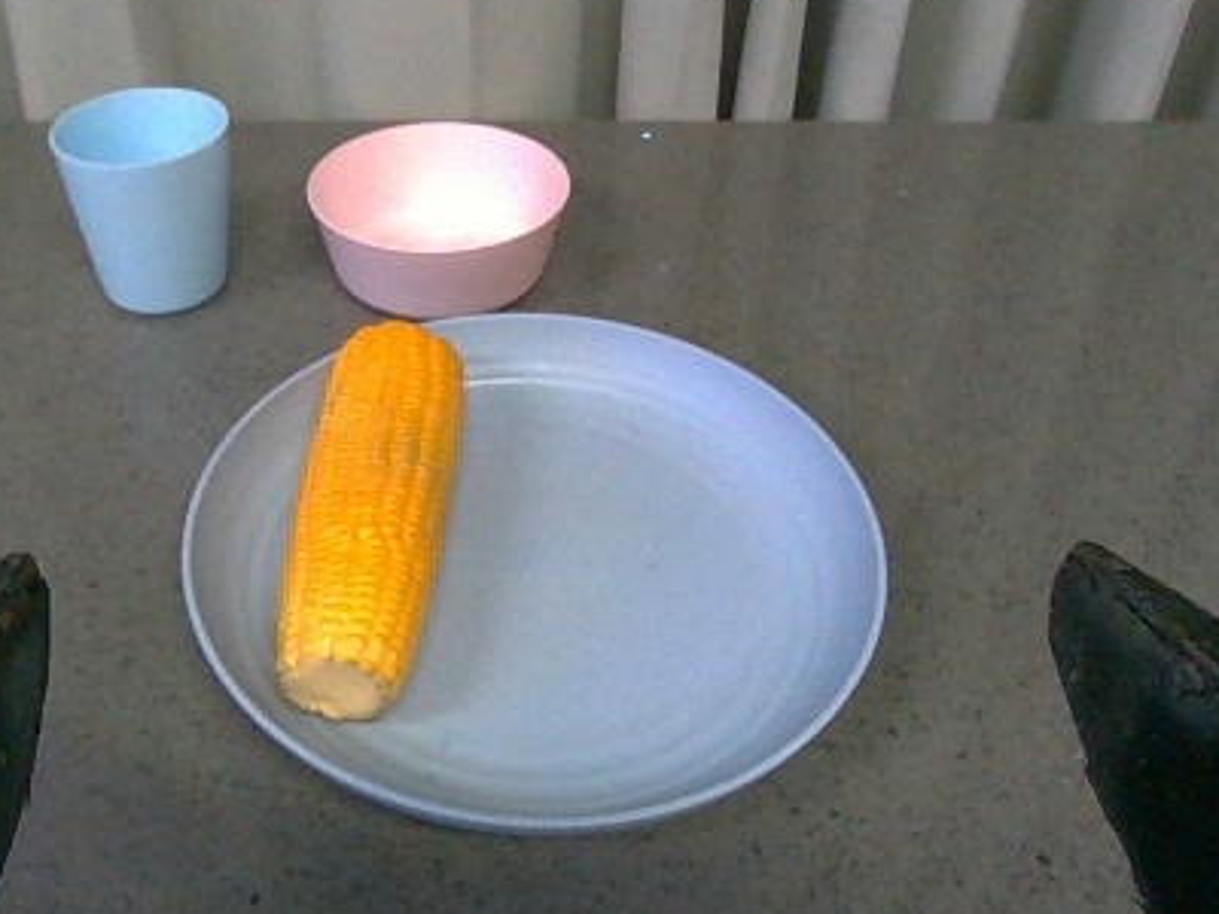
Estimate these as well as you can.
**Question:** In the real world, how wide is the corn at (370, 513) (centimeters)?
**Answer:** 4.8cm

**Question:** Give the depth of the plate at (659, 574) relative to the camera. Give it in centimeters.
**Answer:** 40.8cm

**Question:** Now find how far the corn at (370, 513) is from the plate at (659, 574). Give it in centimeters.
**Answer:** 10.4cm

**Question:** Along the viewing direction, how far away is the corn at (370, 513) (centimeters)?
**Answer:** 37.5cm

